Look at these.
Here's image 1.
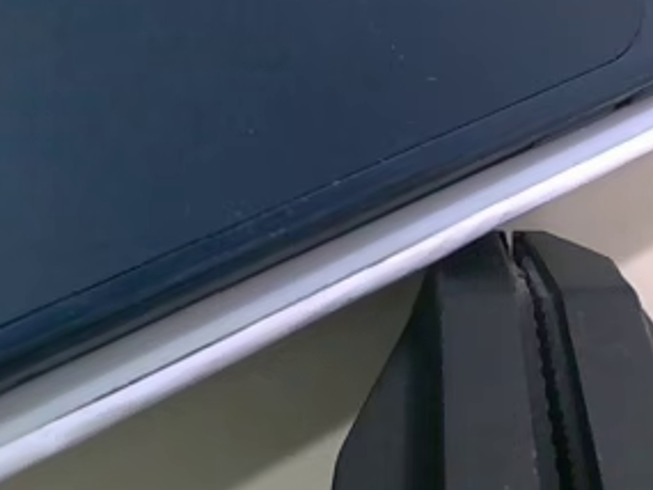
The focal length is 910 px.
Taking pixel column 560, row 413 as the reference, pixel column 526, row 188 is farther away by 2.4 cm.
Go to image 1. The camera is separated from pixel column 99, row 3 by 8.0 cm.
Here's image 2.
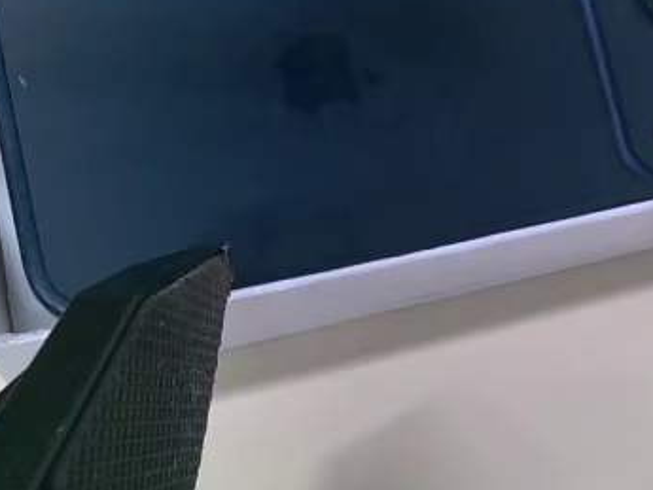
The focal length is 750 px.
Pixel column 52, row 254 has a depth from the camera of 12.8 cm.
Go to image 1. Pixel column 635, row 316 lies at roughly 7.5 cm from the camera.
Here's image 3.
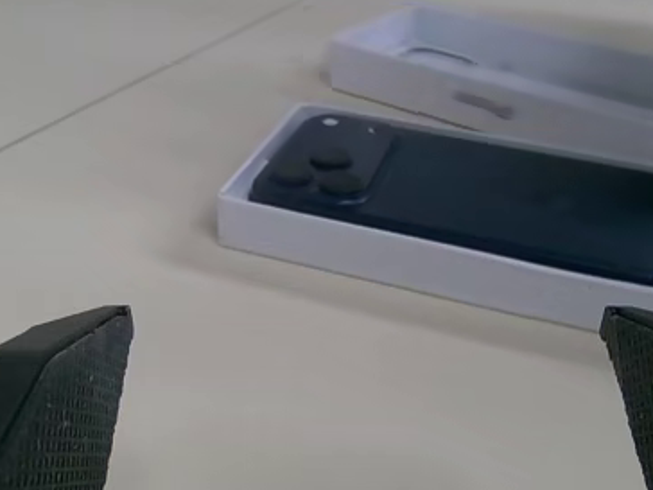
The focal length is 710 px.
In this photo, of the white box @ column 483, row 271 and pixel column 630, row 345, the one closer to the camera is pixel column 630, row 345.
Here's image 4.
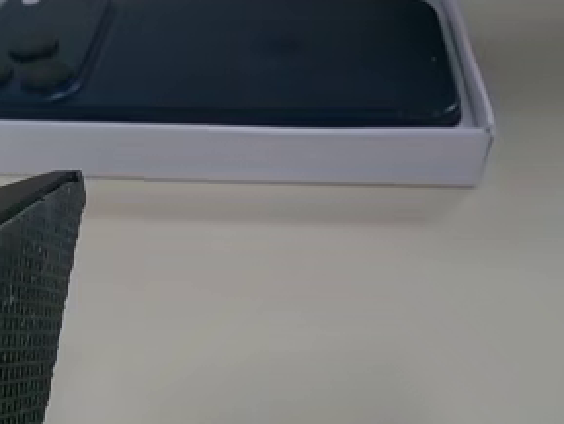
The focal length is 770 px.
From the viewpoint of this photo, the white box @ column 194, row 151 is 23.1 cm away.
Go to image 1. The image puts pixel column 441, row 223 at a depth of 8.7 cm.
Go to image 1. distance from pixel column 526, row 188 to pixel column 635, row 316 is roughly 2.1 cm
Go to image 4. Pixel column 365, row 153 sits 23.0 cm from the camera.
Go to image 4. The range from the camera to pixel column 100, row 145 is 23.2 cm.
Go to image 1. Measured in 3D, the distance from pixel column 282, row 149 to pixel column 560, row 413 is 3.3 cm.
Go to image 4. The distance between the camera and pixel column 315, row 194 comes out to 23.3 cm.
